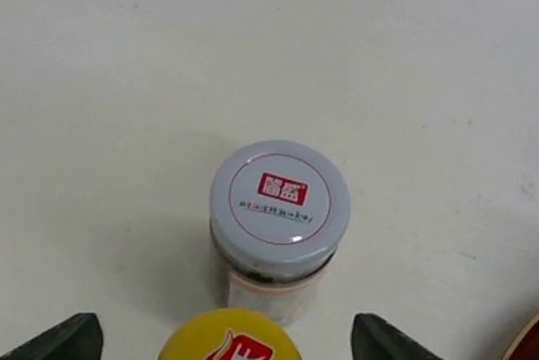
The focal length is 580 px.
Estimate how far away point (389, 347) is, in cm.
11.6
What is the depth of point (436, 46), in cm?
41.5
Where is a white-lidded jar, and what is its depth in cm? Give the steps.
Position in the image: (280, 202)
Edges: (209, 206), (335, 248)
Span in the image = sqrt((335 - 209)**2 + (248 - 206)**2) = 133 px
Physical span ~ 5.6 cm
Distance = focal length * physical span / span in the image = 580 * 5.6 / 133 = 24.4 cm
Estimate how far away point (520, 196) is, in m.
0.369
